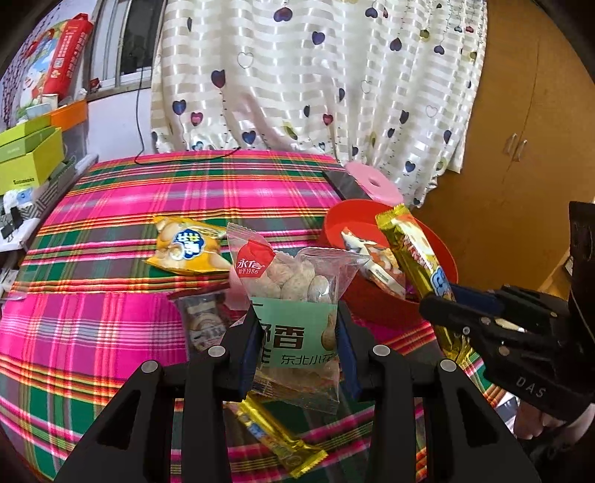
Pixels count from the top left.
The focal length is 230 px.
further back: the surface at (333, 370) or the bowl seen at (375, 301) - the bowl seen at (375, 301)
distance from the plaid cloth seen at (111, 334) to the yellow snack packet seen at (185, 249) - 13.1 cm
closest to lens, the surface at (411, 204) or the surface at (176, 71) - the surface at (176, 71)
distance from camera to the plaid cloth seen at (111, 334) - 17.1 cm
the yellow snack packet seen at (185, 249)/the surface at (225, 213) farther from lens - the surface at (225, 213)
